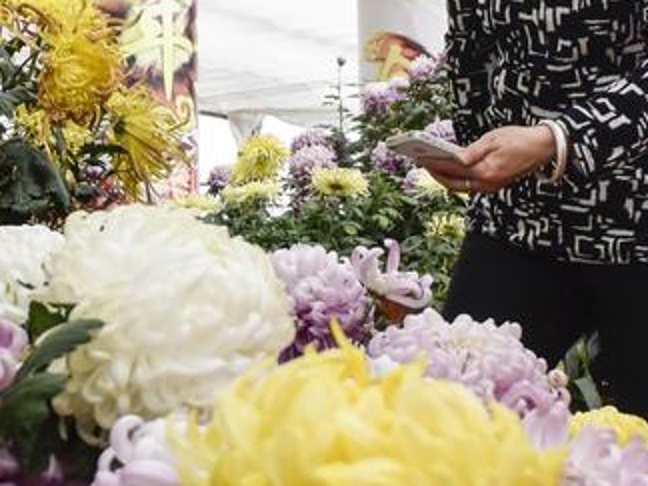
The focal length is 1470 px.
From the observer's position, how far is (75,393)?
61 centimetres

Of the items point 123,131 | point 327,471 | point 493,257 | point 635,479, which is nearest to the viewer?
point 327,471

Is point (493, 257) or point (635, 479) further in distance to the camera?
point (493, 257)

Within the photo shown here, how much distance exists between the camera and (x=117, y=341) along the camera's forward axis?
601 millimetres

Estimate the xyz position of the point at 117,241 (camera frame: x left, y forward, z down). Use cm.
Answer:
(9, 64, 0)

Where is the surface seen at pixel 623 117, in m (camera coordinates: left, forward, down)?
(-0.32, 1.59, -0.13)

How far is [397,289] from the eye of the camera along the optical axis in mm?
978

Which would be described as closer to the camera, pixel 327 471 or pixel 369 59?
pixel 327 471

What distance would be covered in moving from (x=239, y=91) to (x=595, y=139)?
11494 millimetres

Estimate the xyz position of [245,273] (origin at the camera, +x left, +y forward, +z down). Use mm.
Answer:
(34, 631, 13)

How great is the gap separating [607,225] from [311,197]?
6.81 ft

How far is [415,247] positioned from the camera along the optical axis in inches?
137

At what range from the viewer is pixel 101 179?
1525 mm

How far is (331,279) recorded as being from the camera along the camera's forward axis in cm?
91

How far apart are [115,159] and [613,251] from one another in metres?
0.63

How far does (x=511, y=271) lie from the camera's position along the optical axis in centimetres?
181

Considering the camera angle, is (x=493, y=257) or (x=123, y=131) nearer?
(x=123, y=131)

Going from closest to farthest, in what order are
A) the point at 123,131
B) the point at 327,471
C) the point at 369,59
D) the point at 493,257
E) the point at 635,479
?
the point at 327,471 < the point at 635,479 < the point at 123,131 < the point at 493,257 < the point at 369,59

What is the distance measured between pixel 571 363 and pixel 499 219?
41.1 inches

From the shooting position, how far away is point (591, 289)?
1.81 m

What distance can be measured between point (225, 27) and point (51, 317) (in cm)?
1023

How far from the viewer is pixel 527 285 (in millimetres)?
1809

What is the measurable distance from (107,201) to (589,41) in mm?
586
